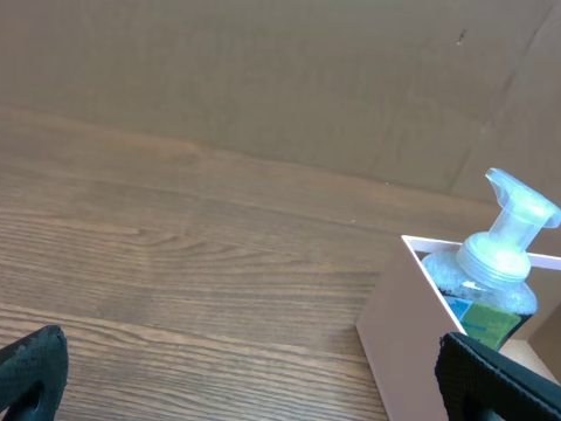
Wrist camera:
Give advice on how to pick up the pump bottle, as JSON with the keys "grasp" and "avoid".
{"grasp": "hold it gently around the collar below the pump and lift it straight up", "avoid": "pressing down on the pump head"}
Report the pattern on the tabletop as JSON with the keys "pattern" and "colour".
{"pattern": "wood grain", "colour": "brown"}
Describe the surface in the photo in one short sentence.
It is a brown surface with a wood-grain look.
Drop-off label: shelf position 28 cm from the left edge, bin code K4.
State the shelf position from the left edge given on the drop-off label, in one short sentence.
The shelf position is 28 cm from the left edge.
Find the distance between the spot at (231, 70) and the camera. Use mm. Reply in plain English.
The estimated depth of the spot at (231, 70) from the camera is 543mm.
